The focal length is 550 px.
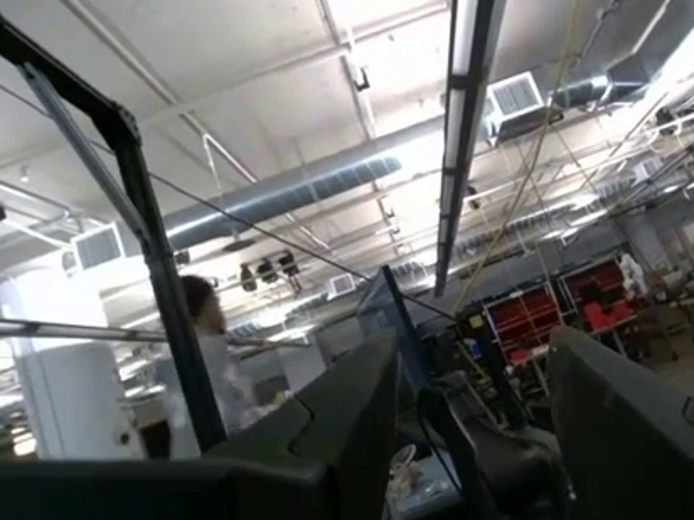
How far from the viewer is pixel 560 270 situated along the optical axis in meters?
5.274

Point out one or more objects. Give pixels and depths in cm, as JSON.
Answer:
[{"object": "ceiling", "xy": [366, 206], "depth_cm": 516.1}]

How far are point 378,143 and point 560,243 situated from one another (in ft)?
8.285

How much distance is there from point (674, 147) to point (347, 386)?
597.4 cm

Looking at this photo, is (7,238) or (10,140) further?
(7,238)

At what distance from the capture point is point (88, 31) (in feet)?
8.555

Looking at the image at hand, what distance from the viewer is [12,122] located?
303.6 centimetres

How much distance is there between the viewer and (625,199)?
5.101 m

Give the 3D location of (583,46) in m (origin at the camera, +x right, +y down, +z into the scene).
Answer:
(1.698, -1.542, 3.720)

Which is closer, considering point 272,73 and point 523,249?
point 272,73

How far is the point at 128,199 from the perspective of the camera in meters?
0.942

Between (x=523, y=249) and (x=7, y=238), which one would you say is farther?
(x=523, y=249)

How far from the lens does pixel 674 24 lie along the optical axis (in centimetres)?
360.1

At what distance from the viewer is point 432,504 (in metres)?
1.296

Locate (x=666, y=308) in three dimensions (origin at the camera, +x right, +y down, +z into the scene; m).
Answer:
(3.077, 0.473, 4.891)

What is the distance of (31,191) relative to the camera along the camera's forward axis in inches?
140.48

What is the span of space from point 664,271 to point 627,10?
2.569 m

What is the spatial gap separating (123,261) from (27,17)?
6.022ft
